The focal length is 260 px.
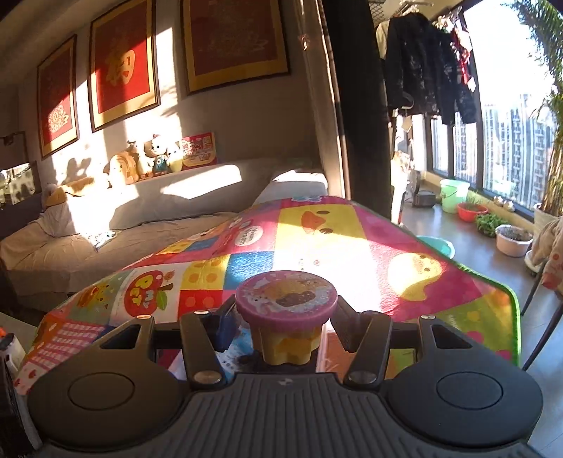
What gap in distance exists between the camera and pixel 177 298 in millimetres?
514

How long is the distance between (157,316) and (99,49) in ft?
7.493

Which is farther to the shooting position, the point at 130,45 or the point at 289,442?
the point at 130,45

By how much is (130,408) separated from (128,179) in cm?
197.1

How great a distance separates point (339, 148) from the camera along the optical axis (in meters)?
1.071

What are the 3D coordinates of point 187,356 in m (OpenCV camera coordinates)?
(-0.027, 0.033, 0.065)

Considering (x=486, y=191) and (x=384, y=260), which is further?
(x=486, y=191)

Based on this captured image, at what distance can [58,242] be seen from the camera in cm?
148.1

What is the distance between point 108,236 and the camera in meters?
1.433

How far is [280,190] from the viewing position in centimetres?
95.5

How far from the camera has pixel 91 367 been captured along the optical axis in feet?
0.161

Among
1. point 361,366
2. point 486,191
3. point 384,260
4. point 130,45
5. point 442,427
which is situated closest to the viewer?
point 442,427

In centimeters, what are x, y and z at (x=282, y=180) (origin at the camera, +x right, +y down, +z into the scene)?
(-0.8, -24.7, 111.2)

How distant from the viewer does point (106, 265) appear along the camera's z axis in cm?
109.6

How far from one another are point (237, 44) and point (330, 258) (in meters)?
1.555

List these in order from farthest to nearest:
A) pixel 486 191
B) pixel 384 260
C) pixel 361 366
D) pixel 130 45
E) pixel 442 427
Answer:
pixel 486 191 > pixel 130 45 > pixel 384 260 > pixel 361 366 > pixel 442 427

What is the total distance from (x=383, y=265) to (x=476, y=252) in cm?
160.6

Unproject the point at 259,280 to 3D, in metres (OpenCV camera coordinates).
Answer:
(-0.013, 0.022, 0.131)

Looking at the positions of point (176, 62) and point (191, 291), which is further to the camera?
point (176, 62)

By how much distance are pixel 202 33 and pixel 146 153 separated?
3.054ft

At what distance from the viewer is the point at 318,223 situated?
626mm

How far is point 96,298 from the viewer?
559 millimetres
